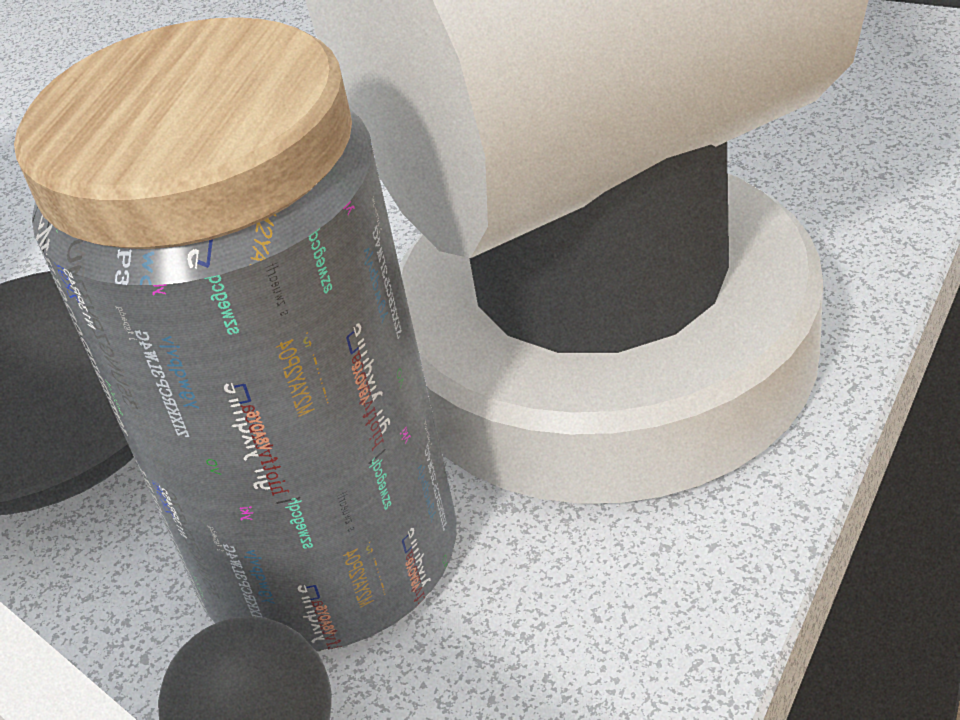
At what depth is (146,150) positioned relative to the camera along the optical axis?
25.3 centimetres

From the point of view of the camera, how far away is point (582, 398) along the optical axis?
0.35 meters

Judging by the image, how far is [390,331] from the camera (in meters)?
0.29

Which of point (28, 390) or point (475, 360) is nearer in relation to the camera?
point (475, 360)

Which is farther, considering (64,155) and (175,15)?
(175,15)

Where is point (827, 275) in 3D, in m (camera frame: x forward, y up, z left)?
(0.423, 0.027, -0.111)

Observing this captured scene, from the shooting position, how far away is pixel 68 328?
0.44 metres

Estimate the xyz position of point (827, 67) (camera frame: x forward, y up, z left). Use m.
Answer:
(0.322, 0.071, -0.085)

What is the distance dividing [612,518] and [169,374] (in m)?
0.14

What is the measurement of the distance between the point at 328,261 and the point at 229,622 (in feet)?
0.31

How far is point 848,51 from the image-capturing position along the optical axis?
322mm

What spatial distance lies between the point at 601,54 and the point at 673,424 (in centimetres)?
10.4

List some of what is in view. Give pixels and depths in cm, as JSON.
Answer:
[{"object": "jar", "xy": [247, 318], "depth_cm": 26.3}]

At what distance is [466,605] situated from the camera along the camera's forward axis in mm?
345

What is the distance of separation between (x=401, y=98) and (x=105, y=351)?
9.2 centimetres

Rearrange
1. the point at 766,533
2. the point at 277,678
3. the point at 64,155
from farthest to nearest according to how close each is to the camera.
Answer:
the point at 766,533, the point at 277,678, the point at 64,155

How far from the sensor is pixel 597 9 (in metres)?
0.28

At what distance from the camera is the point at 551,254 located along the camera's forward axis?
338 millimetres
